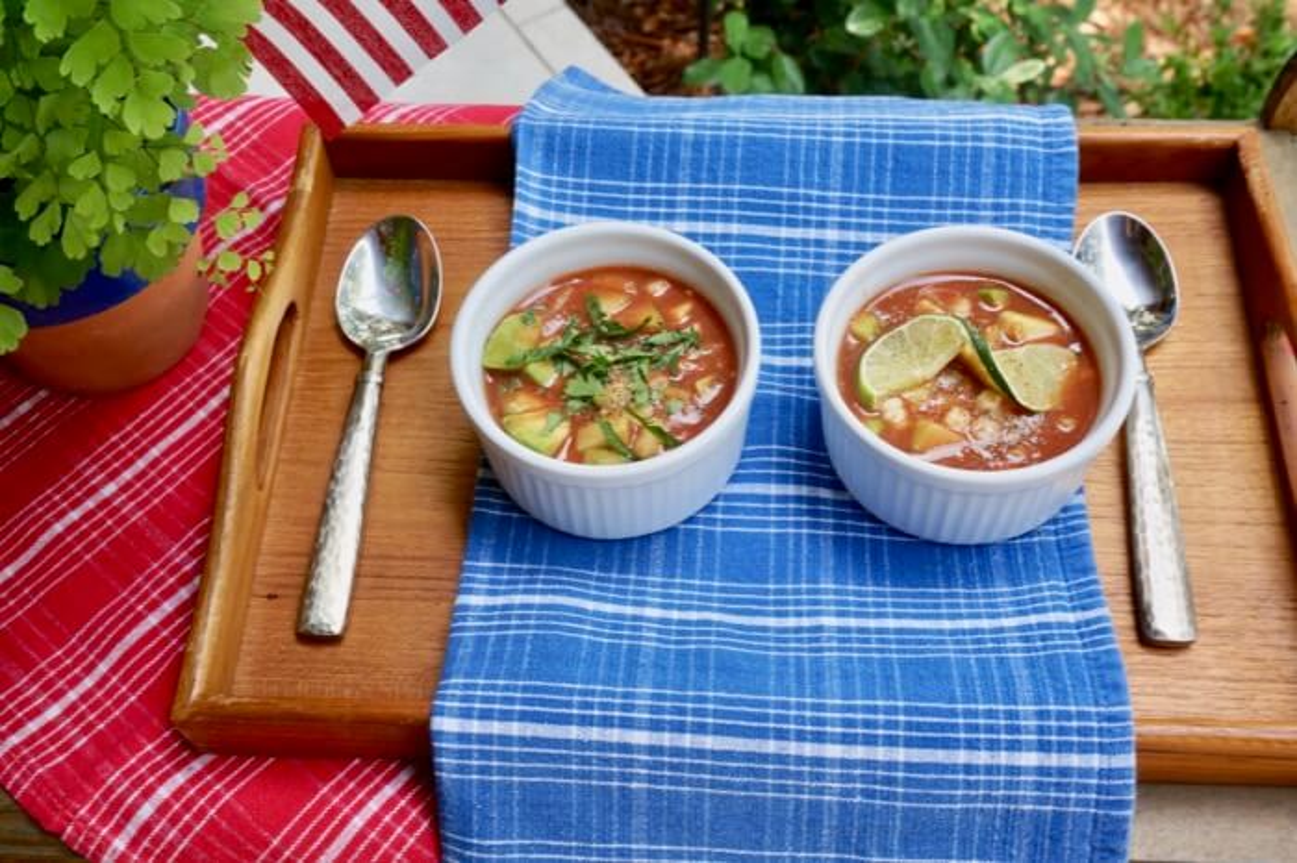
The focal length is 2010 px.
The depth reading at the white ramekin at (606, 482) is 67 cm.
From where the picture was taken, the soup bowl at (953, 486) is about 67 cm away.
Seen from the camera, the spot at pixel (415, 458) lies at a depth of 74 cm.
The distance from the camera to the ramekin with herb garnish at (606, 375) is 71 cm.
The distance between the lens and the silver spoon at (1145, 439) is 72 cm.
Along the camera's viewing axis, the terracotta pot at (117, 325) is 73 cm out.
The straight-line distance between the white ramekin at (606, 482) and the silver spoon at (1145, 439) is 20 cm.
